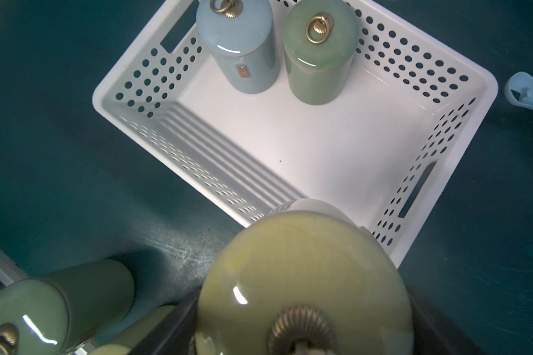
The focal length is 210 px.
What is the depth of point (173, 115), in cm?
29.7
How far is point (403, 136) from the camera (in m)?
0.292
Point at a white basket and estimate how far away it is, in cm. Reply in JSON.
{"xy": [260, 150], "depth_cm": 29.4}
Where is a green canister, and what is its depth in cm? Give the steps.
Position in the image: (320, 24)
Edges: (285, 52), (354, 52)
Size in pixels = 354 - 285 = 69 px
Physical size ~ 7.0 cm
Distance from the camera = focal length * physical size / size in pixels = 210 * 7.0 / 69 = 21.3 cm
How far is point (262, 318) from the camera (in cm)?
7.7
